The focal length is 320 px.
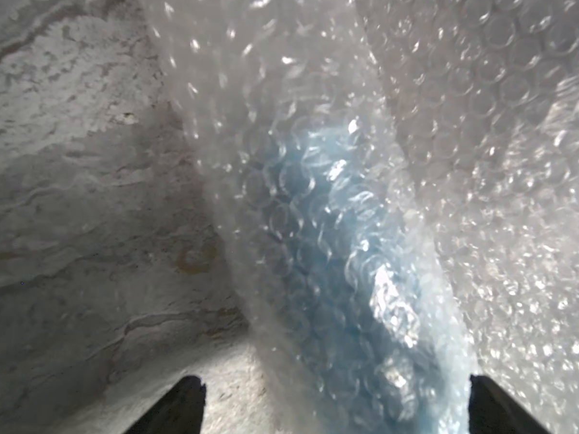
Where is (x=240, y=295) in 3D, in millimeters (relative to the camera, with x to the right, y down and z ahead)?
(-19, 30, 137)

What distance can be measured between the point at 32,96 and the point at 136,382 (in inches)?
3.82

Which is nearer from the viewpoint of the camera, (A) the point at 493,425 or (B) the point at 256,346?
(A) the point at 493,425

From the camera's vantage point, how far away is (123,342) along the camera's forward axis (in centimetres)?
12.6

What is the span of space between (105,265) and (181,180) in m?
0.038

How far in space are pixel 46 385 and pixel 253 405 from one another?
70mm

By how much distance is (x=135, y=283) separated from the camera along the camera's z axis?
0.127 metres

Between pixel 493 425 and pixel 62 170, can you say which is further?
pixel 62 170

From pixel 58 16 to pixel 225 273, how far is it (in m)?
0.099

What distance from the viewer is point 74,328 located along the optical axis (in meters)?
0.123

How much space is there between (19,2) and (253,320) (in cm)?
12.7

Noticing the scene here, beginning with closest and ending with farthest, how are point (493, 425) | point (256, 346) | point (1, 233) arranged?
point (493, 425) < point (1, 233) < point (256, 346)

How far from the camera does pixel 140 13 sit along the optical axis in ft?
0.419

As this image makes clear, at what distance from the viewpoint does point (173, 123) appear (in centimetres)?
13.1

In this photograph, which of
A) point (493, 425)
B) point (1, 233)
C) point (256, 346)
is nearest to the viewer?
point (493, 425)

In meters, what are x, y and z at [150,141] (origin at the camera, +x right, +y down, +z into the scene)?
(-0.049, -0.026, 0.129)

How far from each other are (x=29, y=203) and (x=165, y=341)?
0.062 metres

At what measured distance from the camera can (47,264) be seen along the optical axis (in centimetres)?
12.1

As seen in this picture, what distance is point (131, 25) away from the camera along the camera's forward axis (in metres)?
0.127

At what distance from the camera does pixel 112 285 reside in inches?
4.94

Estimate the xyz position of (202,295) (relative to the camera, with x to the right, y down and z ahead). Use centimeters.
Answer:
(-3.2, 2.9, 13.3)

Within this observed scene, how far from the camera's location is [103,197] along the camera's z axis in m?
0.125
